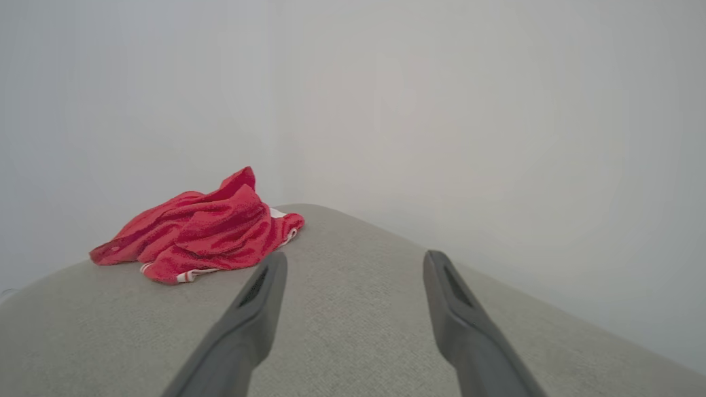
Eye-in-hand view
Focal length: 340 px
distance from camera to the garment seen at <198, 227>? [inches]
15.4 inches
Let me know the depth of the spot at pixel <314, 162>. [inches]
33.6 inches
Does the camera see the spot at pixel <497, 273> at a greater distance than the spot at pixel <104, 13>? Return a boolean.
False
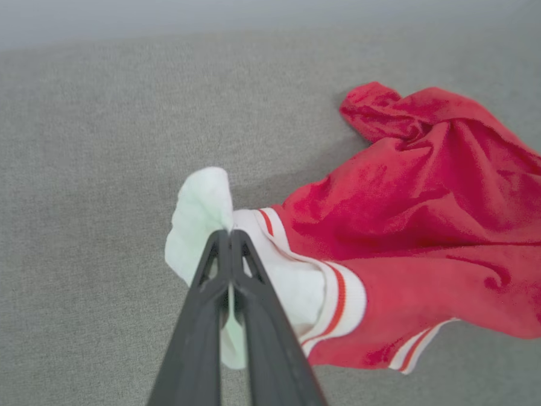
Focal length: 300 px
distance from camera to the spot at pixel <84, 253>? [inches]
9.0 inches
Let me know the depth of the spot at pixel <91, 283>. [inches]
8.8 inches
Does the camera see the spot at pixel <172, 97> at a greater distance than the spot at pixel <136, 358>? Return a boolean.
True
